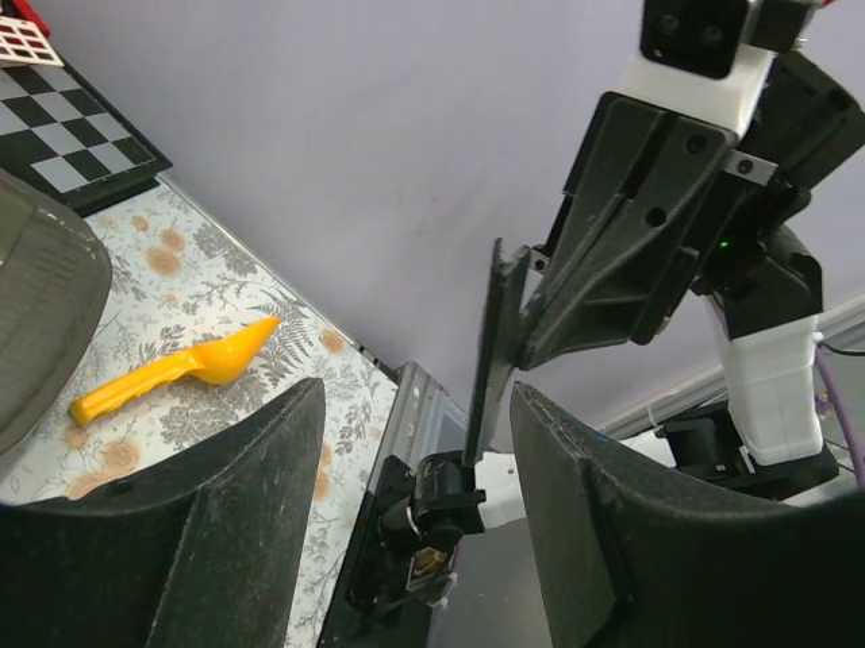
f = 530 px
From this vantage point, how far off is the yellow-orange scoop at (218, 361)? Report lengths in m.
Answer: 0.527m
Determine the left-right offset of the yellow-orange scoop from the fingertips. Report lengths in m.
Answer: left 0.203m
